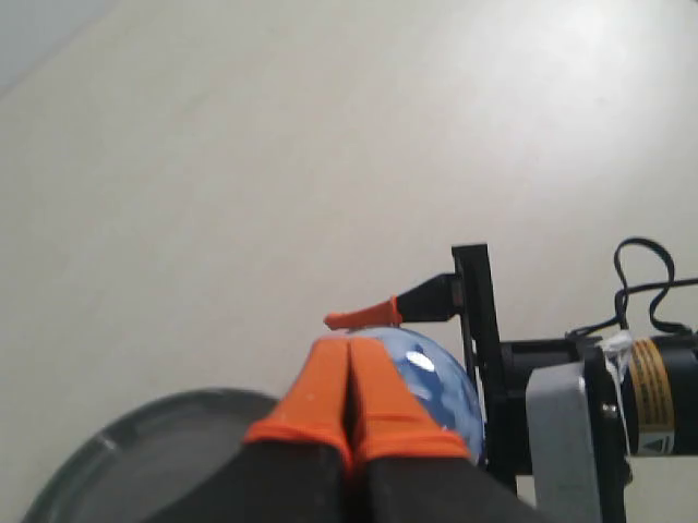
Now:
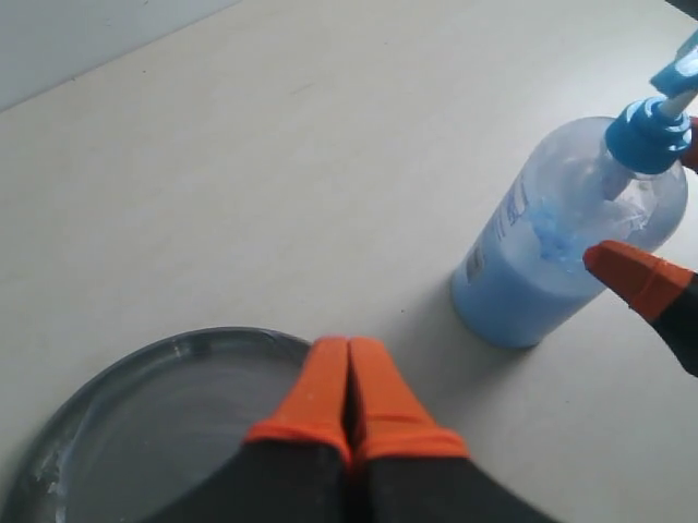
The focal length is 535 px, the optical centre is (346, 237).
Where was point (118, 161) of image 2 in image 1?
[20, 240]
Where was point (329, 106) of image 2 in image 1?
[232, 129]
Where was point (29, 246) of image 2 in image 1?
out of view
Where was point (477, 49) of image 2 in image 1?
[370, 36]
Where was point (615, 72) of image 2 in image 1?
[508, 34]
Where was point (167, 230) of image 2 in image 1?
[89, 304]
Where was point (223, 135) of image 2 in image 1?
[126, 186]
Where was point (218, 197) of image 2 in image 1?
[135, 256]
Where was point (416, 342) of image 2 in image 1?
hidden
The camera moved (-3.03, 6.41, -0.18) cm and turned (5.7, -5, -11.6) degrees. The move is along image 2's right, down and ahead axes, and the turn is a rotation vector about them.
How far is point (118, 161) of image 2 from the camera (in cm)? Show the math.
Match in image 1: (20, 240)
Lens distortion: small
Corrected for the turn = (20, 240) rotated by (-5.7, 5, 11.6) degrees = (81, 234)
Parallax in y = 234 - 161 = 73 px
Pixels from centre = 234 - 237 = -3 px
Depth = (focal length * move down - pixels from centre * move ahead) / parallax = (535 * 6.41 - (-3) * (-0.18)) / 73 = (3429.35 - 0.54) / 73 = 3428.81 / 73 = 47.0 cm
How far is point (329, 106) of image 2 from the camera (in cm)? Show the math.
Match in image 1: (232, 129)
Lens distortion: small
Corrected for the turn = (232, 129) rotated by (-5.7, 5, 11.6) degrees = (299, 169)
Parallax in y = 169 - 106 = 63 px
Pixels from centre = 169 - 237 = -68 px
Depth = (focal length * move down - pixels from centre * move ahead) / parallax = (535 * 6.41 - (-68) * (-0.18)) / 63 = (3429.35 - 12.24) / 63 = 3417.11 / 63 = 54.2 cm
